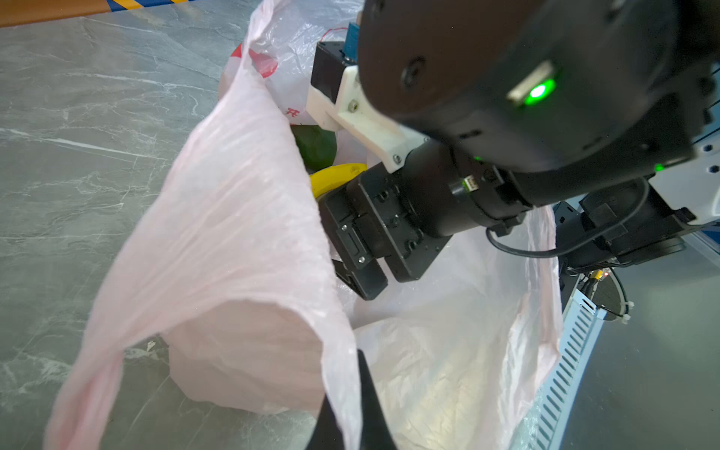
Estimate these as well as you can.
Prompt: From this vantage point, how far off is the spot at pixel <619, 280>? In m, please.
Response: Estimated at 0.376 m.

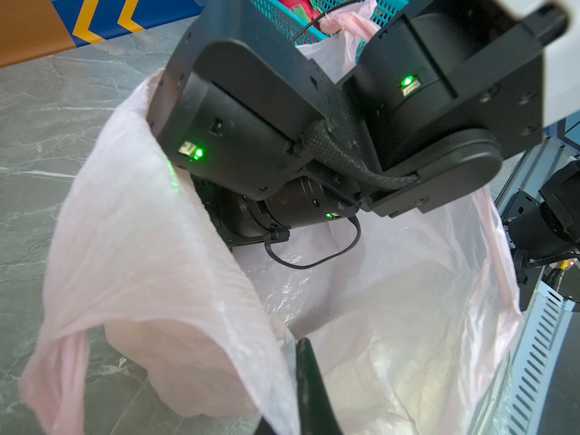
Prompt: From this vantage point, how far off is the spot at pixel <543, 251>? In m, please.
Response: Estimated at 0.305 m.

